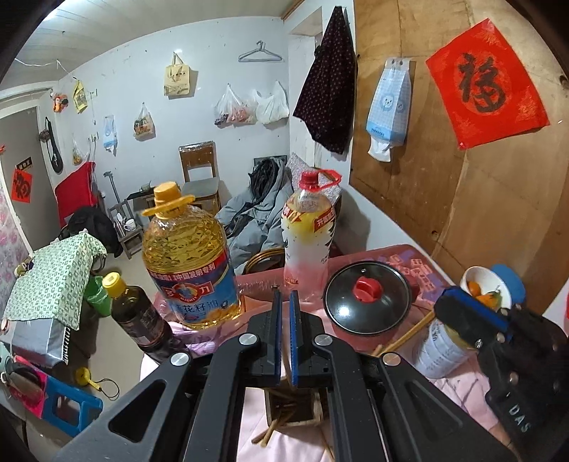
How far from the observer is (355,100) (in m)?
0.880

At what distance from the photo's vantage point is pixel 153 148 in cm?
182.8

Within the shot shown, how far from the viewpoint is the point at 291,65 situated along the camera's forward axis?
159.4cm

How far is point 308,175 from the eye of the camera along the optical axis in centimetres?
36.4

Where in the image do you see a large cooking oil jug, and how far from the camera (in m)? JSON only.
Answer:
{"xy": [190, 256], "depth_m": 0.330}

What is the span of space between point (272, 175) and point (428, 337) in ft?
3.185

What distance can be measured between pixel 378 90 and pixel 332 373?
0.911 metres

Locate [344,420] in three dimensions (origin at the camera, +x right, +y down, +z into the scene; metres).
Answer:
(0.016, 0.048, 0.043)

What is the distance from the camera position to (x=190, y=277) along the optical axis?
341 millimetres

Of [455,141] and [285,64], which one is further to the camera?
[285,64]

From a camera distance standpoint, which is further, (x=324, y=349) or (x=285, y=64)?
(x=285, y=64)

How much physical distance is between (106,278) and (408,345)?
1.978ft

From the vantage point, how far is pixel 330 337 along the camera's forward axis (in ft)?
0.261

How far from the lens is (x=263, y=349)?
0.252ft

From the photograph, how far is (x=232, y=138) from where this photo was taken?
2.044m

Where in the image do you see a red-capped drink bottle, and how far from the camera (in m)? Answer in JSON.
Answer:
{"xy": [308, 231], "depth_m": 0.381}

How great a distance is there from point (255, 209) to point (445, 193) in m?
0.797

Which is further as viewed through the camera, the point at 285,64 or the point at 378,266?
the point at 285,64

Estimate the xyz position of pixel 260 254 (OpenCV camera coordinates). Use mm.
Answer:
(-105, 53, 910)
